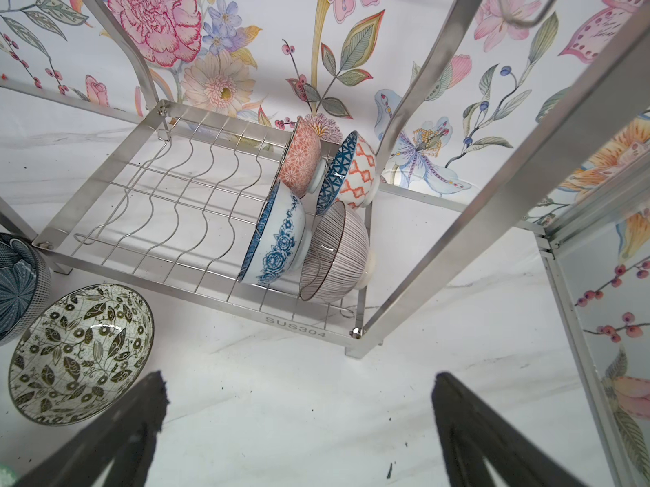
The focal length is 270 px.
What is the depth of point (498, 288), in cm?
40.3
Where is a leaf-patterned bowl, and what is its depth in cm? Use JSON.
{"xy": [82, 352], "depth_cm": 29.2}
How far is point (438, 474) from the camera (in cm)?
27.7
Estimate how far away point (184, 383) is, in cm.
29.8
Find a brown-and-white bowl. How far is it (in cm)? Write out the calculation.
Pixel: (337, 269)
Edge pixels: (326, 302), (356, 212)
Size in the image = √((356 − 326)² + (302 − 212)²) = 95 px
Actual size ≈ 9.0 cm
Distance = focal length × actual size / size in the image = 270 × 9.0 / 95 = 25.6 cm
